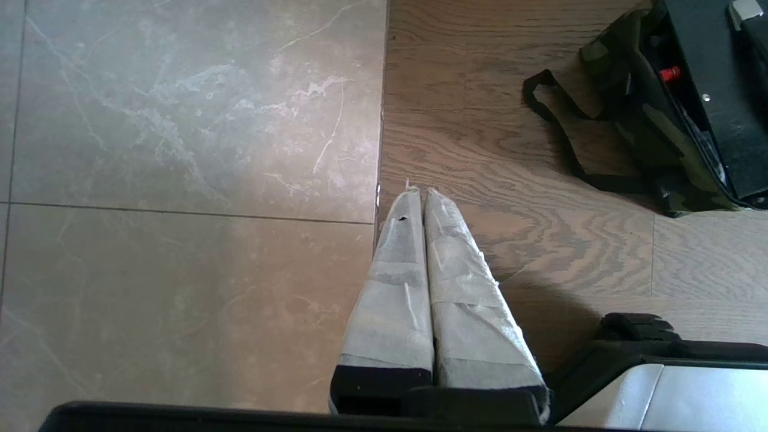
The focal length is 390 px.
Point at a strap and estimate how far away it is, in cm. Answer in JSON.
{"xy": [612, 183], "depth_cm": 56.6}
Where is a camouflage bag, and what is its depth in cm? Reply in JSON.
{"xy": [673, 152], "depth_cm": 48.4}
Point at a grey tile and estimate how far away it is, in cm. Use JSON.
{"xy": [201, 108], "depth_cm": 62.2}
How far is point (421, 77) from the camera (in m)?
0.618
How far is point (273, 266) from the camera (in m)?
0.609
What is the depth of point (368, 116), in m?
0.618
